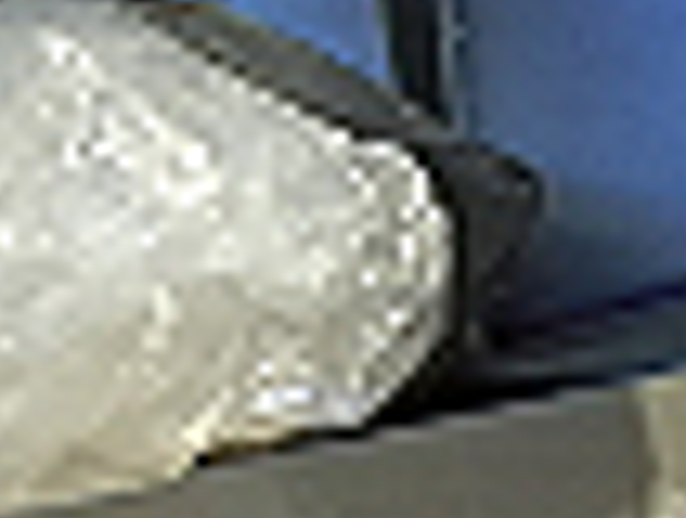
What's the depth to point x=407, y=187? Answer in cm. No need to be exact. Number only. 32
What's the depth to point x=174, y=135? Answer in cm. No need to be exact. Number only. 28
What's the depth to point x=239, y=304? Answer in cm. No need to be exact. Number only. 28
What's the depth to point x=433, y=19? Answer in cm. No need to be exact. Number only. 55
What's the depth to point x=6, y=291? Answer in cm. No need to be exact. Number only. 25
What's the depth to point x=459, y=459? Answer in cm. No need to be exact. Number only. 21
